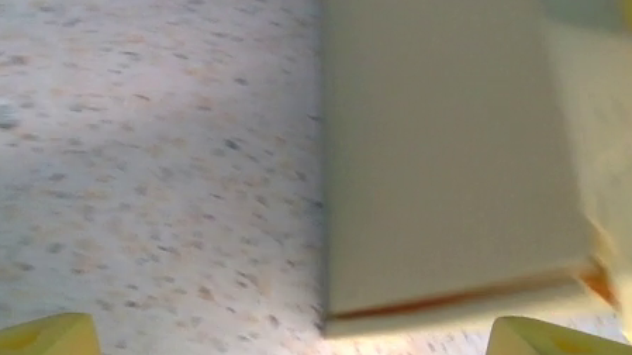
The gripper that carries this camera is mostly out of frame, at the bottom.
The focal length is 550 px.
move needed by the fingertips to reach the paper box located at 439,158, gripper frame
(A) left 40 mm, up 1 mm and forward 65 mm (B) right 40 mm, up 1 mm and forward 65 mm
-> (B)
